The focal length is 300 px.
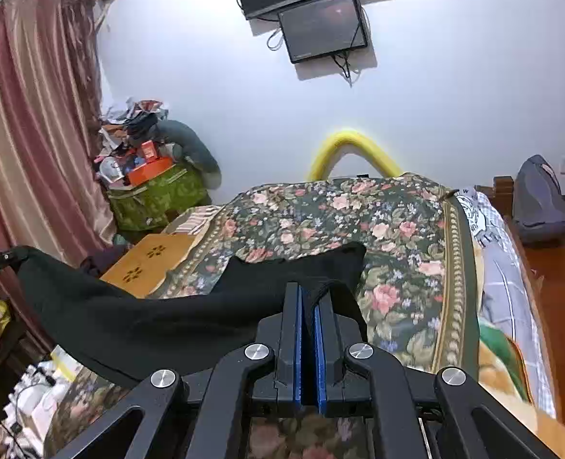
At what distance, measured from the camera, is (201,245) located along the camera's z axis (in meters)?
0.870

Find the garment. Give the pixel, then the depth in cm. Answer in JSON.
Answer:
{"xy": [142, 316], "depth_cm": 17.1}

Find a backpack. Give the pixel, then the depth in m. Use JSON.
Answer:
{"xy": [539, 199], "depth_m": 0.974}

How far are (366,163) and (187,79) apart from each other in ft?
3.991

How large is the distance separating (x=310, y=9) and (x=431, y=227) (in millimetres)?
1166

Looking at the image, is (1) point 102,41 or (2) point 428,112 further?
(1) point 102,41

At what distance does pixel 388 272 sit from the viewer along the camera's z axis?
1.570 ft

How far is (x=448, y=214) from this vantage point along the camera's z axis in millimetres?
623

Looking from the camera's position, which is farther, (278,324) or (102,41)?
(102,41)

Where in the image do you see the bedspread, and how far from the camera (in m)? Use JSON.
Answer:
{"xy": [383, 229], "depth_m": 0.688}

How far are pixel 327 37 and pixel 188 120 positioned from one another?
1058mm

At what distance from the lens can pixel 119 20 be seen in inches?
60.85

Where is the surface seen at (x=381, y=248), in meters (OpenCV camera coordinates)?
(0.221, 0.043, 0.639)

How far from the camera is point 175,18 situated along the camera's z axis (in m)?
1.428

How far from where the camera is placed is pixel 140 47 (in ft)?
5.316

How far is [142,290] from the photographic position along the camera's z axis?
82.8cm

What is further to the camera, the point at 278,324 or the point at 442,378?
the point at 278,324

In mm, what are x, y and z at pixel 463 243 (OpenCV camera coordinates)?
(373, 31, 535)

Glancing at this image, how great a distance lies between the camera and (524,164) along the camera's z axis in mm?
1150

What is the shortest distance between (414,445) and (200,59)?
6.263 ft
